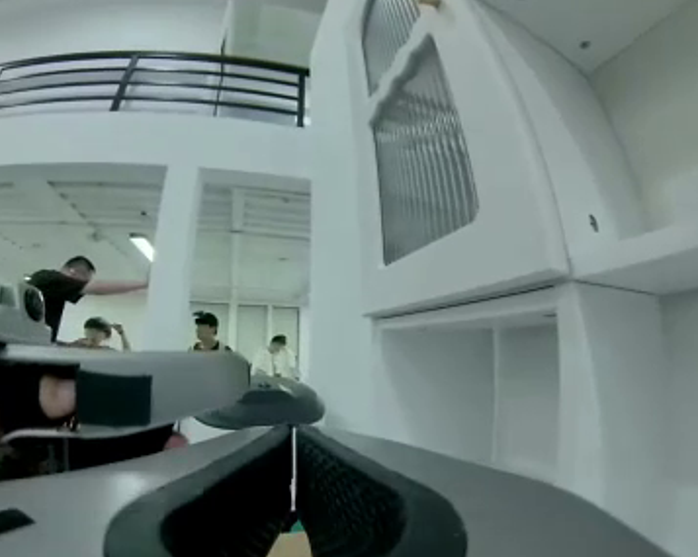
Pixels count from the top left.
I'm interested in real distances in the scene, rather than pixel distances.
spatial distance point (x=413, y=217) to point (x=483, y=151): 0.4 ft
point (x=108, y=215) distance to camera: 8.8 ft
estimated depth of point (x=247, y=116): 7.5 ft
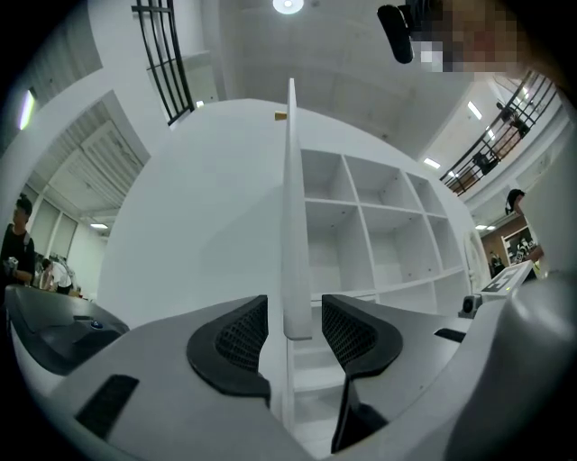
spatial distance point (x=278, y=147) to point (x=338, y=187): 2.1 ft
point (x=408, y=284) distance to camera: 1.2 ft
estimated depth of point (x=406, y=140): 10.3 ft
